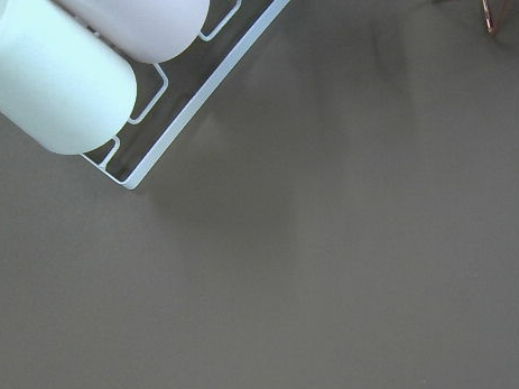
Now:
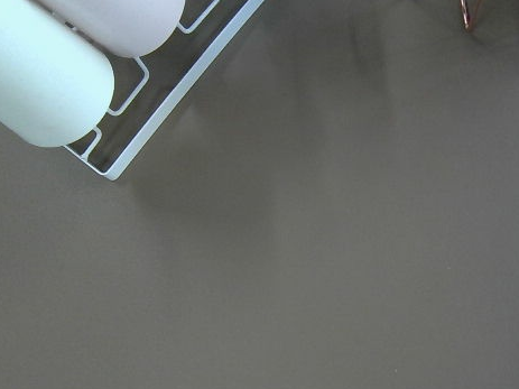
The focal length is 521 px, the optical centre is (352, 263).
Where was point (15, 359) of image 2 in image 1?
[30, 372]
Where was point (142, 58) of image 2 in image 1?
[161, 65]
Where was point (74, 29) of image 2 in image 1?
[97, 34]
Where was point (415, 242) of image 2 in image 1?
[440, 249]
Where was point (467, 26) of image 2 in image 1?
[491, 30]
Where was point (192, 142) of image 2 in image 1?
[211, 151]
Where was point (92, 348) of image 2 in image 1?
[110, 360]
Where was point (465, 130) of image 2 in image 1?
[490, 135]
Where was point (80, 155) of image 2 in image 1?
[98, 164]
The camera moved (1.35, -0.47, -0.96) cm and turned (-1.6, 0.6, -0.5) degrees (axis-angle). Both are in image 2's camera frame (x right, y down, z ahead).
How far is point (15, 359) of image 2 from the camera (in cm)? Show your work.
In image 1: (30, 372)
Lens distortion: small
With the camera's turn undone = (30, 372) rotated by (1.6, -0.6, 0.5) degrees = (23, 355)
Disparity in x = 23 - 15 = 8 px, too small to triangulate
Depth ~ 39.6 cm
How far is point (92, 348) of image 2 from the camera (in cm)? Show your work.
In image 1: (110, 360)
Lens distortion: small
With the camera's turn undone = (110, 360) rotated by (1.6, -0.6, 0.5) degrees = (104, 343)
Disparity in x = 104 - 92 = 12 px
Pixels from centre = 104 - 352 = -248 px
Depth = (focal length * move right - pixels from centre * move ahead) / disparity = (521 * 1.35 - (-248) * (-0.96)) / 12 = (703.35 - 238.08) / 12 = 465.27 / 12 = 38.8 cm
